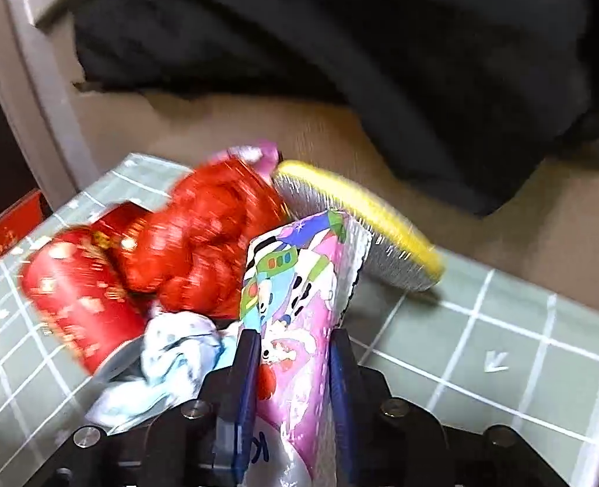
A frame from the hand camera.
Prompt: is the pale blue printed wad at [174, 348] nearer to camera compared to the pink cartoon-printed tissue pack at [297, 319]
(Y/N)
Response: N.

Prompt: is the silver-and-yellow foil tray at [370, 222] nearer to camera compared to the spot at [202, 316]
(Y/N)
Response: Y.

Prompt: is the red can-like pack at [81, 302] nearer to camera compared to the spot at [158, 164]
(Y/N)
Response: Y.

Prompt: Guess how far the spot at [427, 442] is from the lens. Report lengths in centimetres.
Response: Approx. 6.5 centimetres.

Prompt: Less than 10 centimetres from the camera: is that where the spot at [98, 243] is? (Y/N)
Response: N.

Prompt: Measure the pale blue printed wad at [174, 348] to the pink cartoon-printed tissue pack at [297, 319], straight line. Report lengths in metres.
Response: Approx. 0.103 metres.

